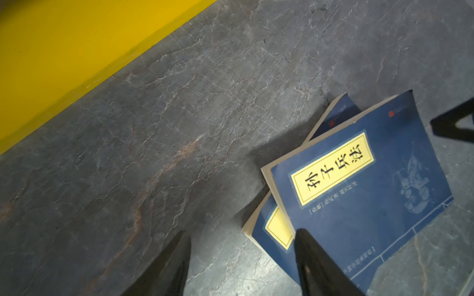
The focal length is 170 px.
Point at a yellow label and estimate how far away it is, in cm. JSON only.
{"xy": [326, 172], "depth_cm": 16.0}
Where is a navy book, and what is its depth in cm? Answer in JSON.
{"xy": [359, 187], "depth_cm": 16.6}
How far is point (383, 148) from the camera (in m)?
0.175
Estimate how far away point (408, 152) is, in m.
0.181
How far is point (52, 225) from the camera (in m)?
0.152
